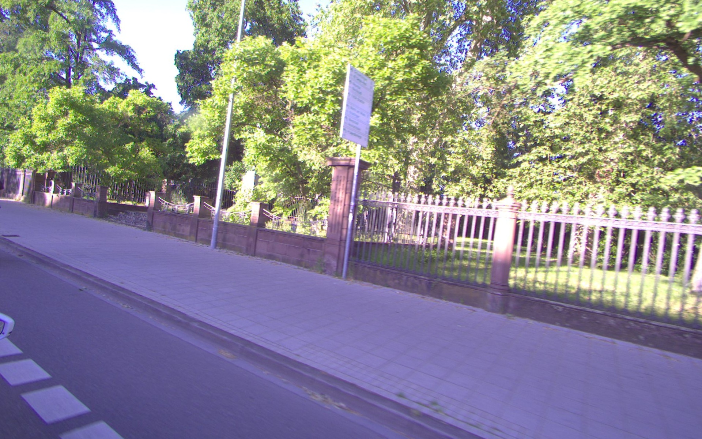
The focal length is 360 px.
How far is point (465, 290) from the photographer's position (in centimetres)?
710

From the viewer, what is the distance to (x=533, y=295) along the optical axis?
648 centimetres

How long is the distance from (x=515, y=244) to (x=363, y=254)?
3372mm

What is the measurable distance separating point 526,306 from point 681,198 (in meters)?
19.5

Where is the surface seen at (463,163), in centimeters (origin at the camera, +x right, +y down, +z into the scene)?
(656, -375, 2141)

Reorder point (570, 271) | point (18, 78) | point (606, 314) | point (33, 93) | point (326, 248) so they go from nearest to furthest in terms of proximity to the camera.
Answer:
point (606, 314) → point (326, 248) → point (570, 271) → point (18, 78) → point (33, 93)

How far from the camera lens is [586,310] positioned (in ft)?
19.7

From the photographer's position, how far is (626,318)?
565 cm

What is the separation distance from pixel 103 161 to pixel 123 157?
5080 millimetres

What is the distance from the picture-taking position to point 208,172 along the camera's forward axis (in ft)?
124

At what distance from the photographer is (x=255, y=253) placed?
10.5 metres

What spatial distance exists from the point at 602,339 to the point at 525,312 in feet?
3.87

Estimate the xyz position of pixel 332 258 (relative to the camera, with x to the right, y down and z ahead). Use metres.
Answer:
(-0.50, 0.68, 8.79)

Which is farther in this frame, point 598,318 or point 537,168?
point 537,168

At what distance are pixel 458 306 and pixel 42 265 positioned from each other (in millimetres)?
8084

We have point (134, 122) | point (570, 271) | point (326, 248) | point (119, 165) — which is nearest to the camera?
point (326, 248)

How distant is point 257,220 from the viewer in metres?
10.6

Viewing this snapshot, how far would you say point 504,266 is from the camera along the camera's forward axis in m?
6.68

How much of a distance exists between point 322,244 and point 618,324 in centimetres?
612

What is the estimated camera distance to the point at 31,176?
2253cm

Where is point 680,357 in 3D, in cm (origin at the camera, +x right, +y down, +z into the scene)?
(466, 176, 513)

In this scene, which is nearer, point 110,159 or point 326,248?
point 326,248

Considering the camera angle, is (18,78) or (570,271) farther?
(18,78)
